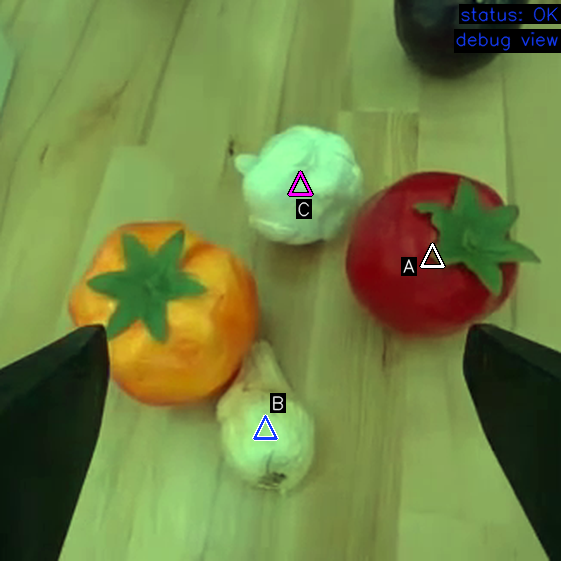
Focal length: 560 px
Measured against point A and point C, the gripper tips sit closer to point A.
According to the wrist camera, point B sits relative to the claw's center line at 0.078m down.
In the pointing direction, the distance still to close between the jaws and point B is 0.081m.
